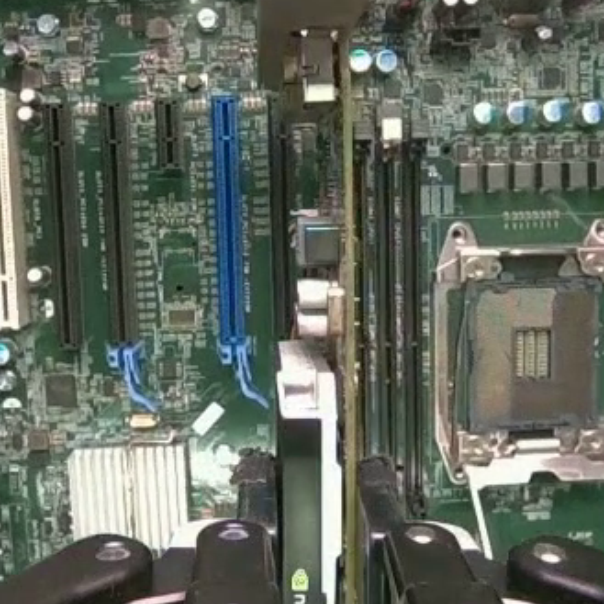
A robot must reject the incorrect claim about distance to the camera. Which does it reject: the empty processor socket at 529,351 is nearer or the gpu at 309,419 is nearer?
The empty processor socket is nearer

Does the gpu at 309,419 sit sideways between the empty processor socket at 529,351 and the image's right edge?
No

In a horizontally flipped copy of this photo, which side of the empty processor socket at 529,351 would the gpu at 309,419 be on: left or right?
Right

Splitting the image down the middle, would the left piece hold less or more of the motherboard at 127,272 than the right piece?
More

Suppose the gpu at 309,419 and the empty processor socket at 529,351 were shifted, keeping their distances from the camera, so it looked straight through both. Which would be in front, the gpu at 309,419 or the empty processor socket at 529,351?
The gpu

